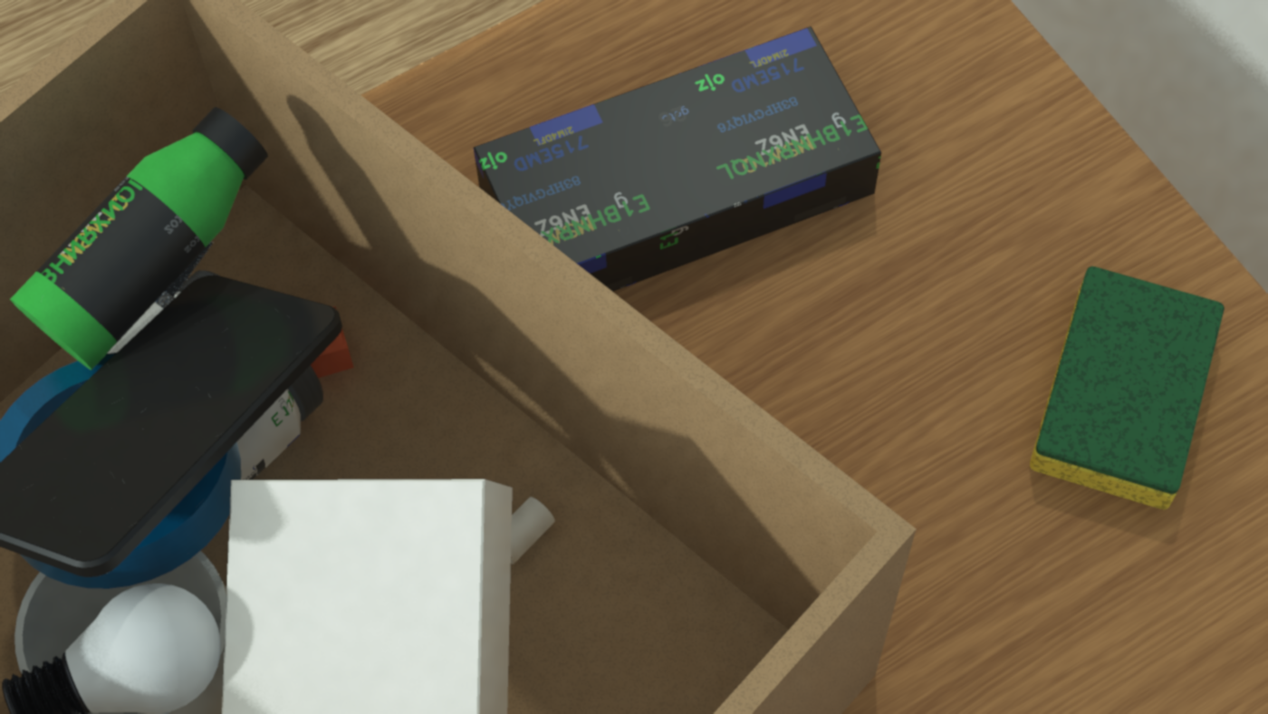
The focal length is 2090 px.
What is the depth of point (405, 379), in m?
0.983
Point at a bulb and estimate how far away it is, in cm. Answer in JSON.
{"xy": [127, 659], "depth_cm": 77.5}
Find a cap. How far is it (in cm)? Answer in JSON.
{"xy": [528, 526], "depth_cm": 93.2}
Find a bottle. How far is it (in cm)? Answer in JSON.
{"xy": [140, 238], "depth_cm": 83.7}
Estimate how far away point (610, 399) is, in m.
0.872
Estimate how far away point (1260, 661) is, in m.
0.918
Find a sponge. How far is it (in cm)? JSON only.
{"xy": [1128, 388], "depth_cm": 95.1}
